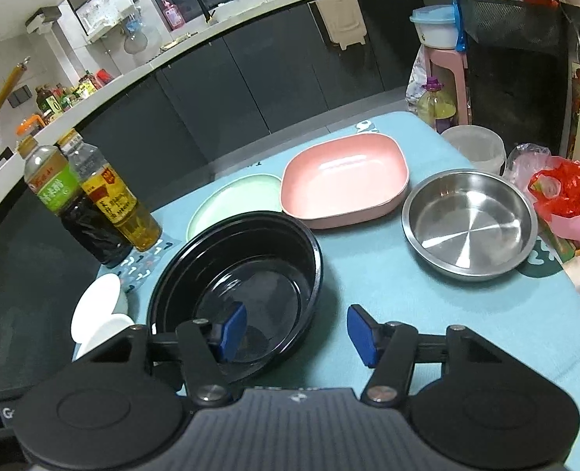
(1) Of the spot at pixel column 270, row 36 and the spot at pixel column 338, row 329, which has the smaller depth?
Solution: The spot at pixel column 338, row 329 is closer to the camera.
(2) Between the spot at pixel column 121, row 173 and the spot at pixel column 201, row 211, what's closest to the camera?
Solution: That would be the spot at pixel column 201, row 211.
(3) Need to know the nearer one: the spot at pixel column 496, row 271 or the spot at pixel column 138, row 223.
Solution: It's the spot at pixel column 496, row 271.
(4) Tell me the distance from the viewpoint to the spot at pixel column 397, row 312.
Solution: Around 20.9 centimeters.
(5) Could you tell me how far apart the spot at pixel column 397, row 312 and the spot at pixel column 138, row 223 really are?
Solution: Best guess: 36.4 centimeters.
